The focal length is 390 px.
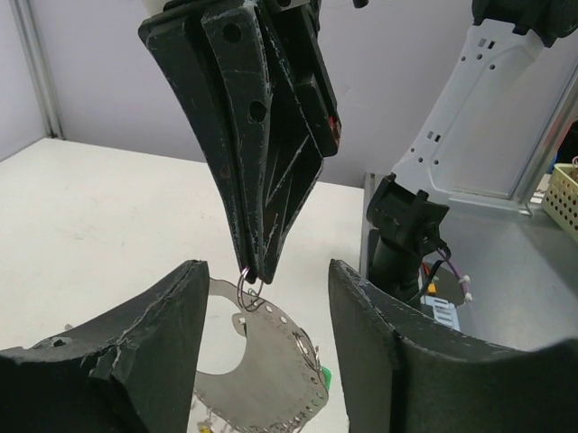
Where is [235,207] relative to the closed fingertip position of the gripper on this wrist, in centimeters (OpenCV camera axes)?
(-1.7, -2.4, 3.7)

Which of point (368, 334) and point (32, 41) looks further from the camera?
point (32, 41)

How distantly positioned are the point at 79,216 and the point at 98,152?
234 millimetres

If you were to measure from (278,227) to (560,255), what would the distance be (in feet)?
2.103

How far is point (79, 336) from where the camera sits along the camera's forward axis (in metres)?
0.073

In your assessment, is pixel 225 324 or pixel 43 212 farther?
pixel 43 212

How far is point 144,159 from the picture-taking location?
78.1 centimetres

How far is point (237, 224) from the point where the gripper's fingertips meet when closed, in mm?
44

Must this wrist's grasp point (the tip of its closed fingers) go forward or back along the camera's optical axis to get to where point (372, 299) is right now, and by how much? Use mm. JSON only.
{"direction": "back", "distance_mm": 48}

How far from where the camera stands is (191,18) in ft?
0.537

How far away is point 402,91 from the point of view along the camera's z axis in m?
0.724

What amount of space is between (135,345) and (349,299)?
0.191ft

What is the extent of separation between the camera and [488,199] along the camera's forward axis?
0.777m

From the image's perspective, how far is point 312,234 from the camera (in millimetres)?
629

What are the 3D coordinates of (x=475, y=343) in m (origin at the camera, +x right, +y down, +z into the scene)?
(0.034, 0.023, 0.073)

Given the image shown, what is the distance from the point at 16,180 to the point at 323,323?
1.968 ft

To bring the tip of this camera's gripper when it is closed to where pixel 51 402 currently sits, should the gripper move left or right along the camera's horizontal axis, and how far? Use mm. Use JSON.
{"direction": "left", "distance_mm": 22}

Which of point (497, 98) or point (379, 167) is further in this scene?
point (379, 167)

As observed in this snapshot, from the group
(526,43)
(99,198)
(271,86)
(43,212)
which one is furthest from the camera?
(99,198)

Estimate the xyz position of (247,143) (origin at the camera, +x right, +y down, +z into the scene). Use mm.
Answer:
(-19, -33, 177)

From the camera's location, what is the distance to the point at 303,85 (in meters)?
0.192

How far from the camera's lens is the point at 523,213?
75.7 centimetres

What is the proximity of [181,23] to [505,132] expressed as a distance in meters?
0.712

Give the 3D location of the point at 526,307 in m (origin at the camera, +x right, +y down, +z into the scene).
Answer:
(0.327, 0.125, 0.550)

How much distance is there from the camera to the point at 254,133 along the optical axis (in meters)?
0.176

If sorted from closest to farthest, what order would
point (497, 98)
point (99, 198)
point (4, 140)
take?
1. point (497, 98)
2. point (99, 198)
3. point (4, 140)

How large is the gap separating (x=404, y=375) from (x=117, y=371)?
4.6 cm
